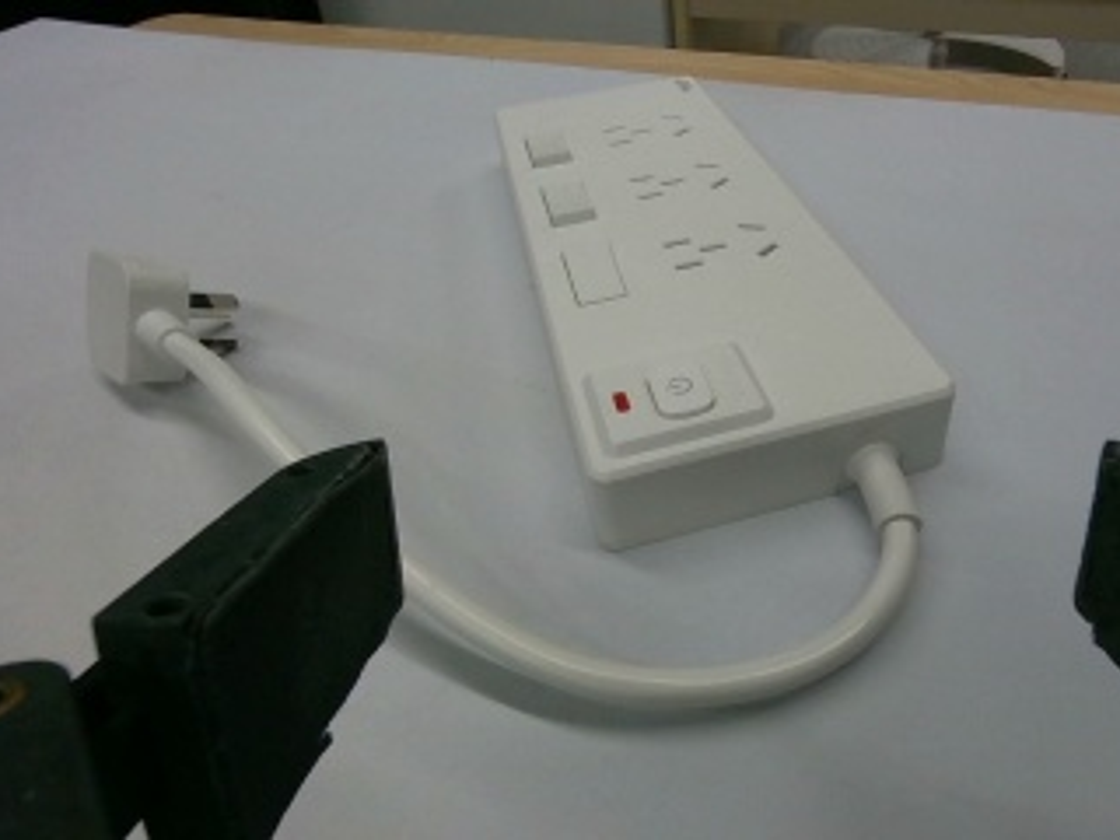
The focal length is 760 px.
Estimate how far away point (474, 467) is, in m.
0.197
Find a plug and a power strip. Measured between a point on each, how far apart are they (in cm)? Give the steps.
Plug: pixel (134, 288), depth ≈ 20.8 cm
Power strip: pixel (743, 365), depth ≈ 17.9 cm
Gap across the image ≈ 16.7 cm
Depth gap = 20.8 - 17.9 = 2.9 cm
Distance = √(gap across the image² + depth gap²) = √(16.7² + 2.9²) = 16.9 cm
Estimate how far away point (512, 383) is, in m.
0.221
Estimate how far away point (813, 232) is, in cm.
22.3
